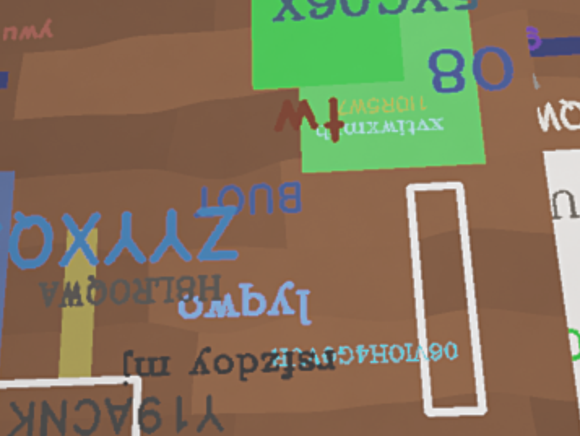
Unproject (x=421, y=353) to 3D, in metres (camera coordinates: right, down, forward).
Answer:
(0.043, 0.044, 0.294)

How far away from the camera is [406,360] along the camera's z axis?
294 mm

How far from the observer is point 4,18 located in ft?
1.154

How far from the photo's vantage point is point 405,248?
308 mm

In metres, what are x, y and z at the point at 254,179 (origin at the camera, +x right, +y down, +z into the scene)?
(-0.013, -0.013, 0.320)

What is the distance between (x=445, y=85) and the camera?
0.330 meters

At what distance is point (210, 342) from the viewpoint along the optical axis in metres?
0.299

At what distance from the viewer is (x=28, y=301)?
30.8 cm

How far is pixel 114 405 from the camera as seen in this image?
0.293m

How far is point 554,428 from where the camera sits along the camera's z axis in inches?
11.15

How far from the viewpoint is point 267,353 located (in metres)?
0.297
